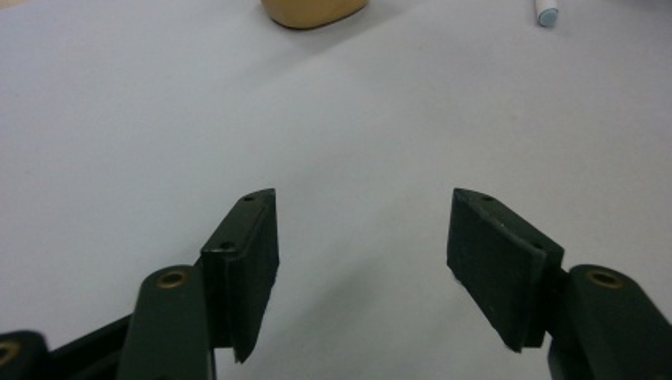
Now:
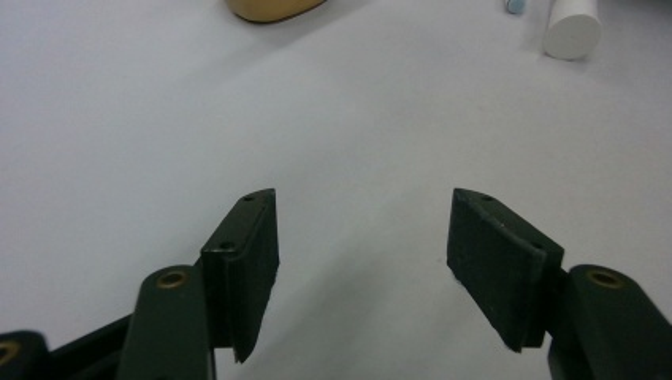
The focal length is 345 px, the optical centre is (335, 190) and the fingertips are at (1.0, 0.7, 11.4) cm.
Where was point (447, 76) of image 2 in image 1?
[480, 86]
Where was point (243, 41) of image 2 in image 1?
[280, 46]
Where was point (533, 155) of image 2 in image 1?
[564, 165]
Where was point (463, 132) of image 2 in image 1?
[494, 140]
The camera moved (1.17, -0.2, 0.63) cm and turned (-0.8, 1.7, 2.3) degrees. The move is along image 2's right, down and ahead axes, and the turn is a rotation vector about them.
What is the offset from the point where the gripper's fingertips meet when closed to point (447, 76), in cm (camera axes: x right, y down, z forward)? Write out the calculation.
Match in image 1: (480, 86)
Lens distortion: small
Corrected for the turn = (480, 86) rotated by (0.8, -1.7, -2.3) degrees = (464, 76)
Disparity in x = 464 − 447 = 17 px
Pixels from centre = 464 − 335 = 129 px
Depth = (focal length × move right − pixels from centre × move ahead) / disparity = (345 × 1.17 − 129 × 0.63) / 17 = (403.65 − 81.27) / 17 = 322.38 / 17 = 19.0 cm
Right of the camera = (x − centre x) × depth / focal length = (447 − 335) × 19.0 / 345 = 6.2 cm
Down from the camera = (y − centre y) × depth / focal length = (76 − 190) × 19.0 / 345 = -6.3 cm
Offset = (right, down, depth) − fingertips = (6.2, -6.3, 19.0) − (1.0, 0.7, 11.4) = (5.2, -7.0, 7.6) cm
Is that point where the fingertips would close? no
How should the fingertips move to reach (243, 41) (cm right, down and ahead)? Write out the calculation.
Match in image 1: (280, 46)
Lens distortion: small
Corrected for the turn = (280, 46) rotated by (0.8, -1.7, -2.3) degrees = (263, 42)
Disparity in x = 263 − 243 = 20 px
Pixels from centre = 263 − 335 = -72 px
Depth = (focal length × move right − pixels from centre × move ahead) / disparity = (345 × 1.17 − (-72) × 0.63) / 20 = (403.65 − (-45.36)) / 20 = 449.01 / 20 = 22.5 cm
Right of the camera = (x − centre x) × depth / focal length = (243 − 335) × 22.5 / 345 = -6.0 cm
Down from the camera = (y − centre y) × depth / focal length = (41 − 190) × 22.5 / 345 = -9.7 cm
Offset = (right, down, depth) − fingertips = (-6.0, -9.7, 22.5) − (1.0, 0.7, 11.4) = (-7.0, -10.4, 11.1) cm
Is that point where the fingertips would close? no
